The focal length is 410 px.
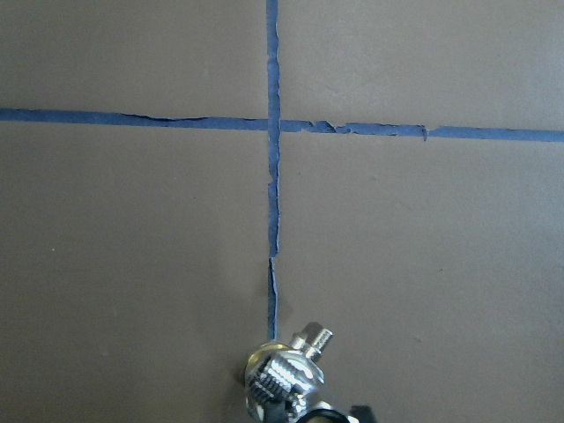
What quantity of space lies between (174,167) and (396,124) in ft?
0.602

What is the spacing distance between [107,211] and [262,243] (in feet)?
0.379

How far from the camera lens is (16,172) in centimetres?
29.7

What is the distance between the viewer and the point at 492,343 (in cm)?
31.2

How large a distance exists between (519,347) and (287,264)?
0.625 ft

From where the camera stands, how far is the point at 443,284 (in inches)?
12.47

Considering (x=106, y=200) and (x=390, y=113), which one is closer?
(x=106, y=200)

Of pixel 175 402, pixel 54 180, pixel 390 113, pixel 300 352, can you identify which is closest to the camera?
pixel 300 352

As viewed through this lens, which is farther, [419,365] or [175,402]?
[419,365]

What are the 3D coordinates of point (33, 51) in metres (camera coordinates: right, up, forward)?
(-0.194, 0.124, 0.316)

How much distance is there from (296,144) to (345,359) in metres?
0.167

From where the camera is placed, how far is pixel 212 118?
32.2 cm

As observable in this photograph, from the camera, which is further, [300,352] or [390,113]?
[390,113]

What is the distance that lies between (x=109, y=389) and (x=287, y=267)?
0.147 meters

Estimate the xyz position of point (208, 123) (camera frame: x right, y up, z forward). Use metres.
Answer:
(-0.059, 0.068, 0.321)

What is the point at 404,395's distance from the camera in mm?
297

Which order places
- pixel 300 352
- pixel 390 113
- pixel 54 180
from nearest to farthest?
1. pixel 300 352
2. pixel 54 180
3. pixel 390 113

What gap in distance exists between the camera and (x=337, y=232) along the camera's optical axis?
12.41 inches

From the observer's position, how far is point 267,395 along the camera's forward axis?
0.642 feet

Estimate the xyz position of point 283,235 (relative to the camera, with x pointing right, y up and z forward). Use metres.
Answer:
(0.000, -0.019, 0.310)

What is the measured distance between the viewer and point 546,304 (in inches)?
12.72

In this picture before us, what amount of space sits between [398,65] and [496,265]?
185 mm

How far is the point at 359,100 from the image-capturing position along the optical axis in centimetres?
33.9
